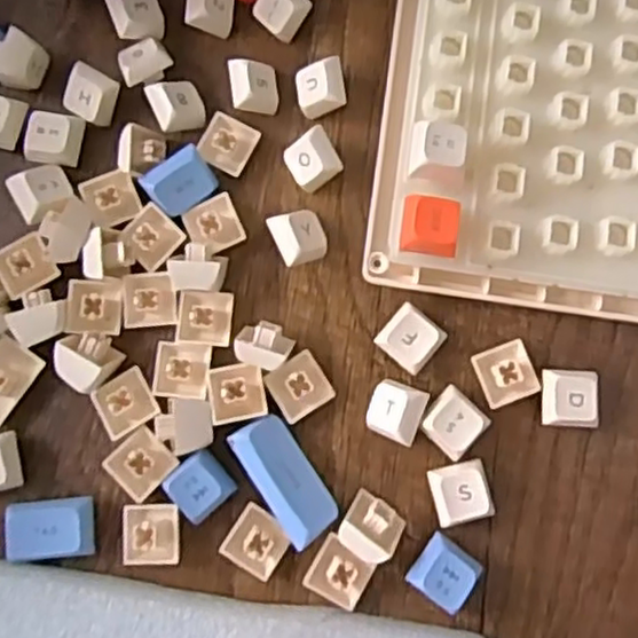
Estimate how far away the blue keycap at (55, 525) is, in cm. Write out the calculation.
Opposite edges: (4, 534), (94, 525)
True size ≈ 2.9 cm
Apparent size = √((94 - 4)² + (534 - 525)²) = 90 px
Focal length ≈ 790 px
Depth = focal length × true size / apparent size = 790 × 2.9 / 90 = 25.5 cm
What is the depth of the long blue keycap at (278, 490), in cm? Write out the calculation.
Opposite edges: (249, 423), (321, 534)
True size ≈ 4.2 cm
Apparent size = √((321 - 249)² + (534 - 423)²) = 132 px
Depth = focal length × true size / apparent size = 790 × 4.2 / 132 = 25.1 cm
